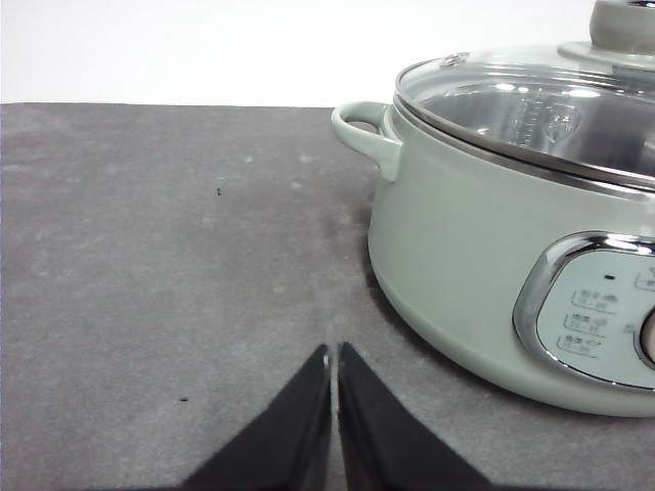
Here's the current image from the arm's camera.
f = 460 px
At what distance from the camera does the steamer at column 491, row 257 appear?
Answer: About 21.3 centimetres from the camera.
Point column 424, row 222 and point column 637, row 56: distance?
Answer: Somewhere around 13.6 centimetres.
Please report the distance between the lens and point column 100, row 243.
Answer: Estimated at 37.0 centimetres.
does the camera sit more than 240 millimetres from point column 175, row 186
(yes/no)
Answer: Yes.
